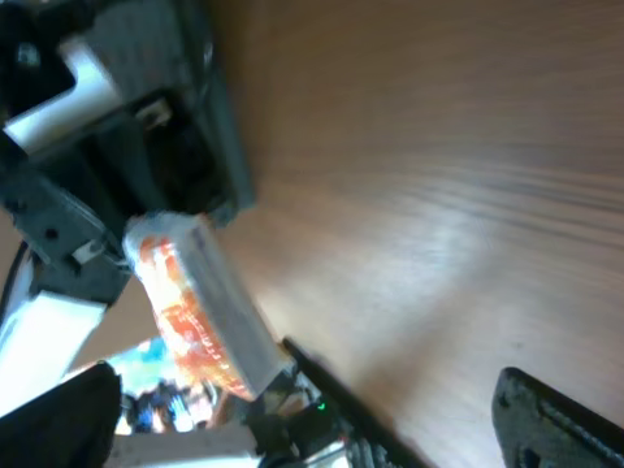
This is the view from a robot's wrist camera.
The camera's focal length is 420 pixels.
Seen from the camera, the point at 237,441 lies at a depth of 20.5 in.
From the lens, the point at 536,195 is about 9.3 in away.
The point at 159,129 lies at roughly 8.7 in from the camera.
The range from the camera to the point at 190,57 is 22.7 in.
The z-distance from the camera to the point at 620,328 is 8.7 in.
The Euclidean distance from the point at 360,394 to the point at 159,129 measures 18.0 in.
